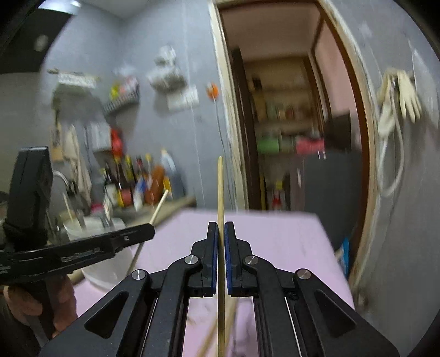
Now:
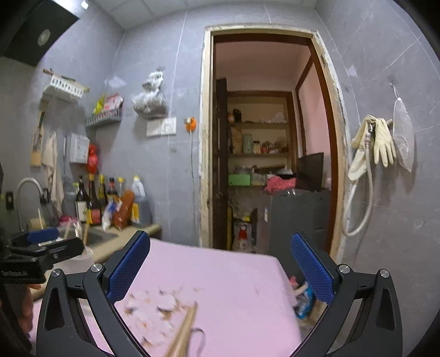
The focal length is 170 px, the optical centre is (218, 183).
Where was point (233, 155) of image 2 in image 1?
[258, 123]
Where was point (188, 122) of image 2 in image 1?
[210, 89]
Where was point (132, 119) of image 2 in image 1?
[151, 96]
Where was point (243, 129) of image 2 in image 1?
[265, 96]
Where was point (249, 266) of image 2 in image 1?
[292, 226]
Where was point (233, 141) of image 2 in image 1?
[257, 109]
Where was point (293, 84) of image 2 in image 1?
[308, 45]
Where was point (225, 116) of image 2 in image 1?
[245, 84]
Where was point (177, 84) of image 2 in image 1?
[191, 56]
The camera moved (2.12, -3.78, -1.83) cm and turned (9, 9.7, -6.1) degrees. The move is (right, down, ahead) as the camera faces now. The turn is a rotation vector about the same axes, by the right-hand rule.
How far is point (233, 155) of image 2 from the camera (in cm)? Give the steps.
Match in image 1: (258, 123)
Lens distortion: too large to triangulate
Estimated depth ≈ 203.9 cm
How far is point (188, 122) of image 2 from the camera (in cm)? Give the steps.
Match in image 1: (210, 89)
Lens distortion: too large to triangulate
Estimated depth ≈ 74.8 cm
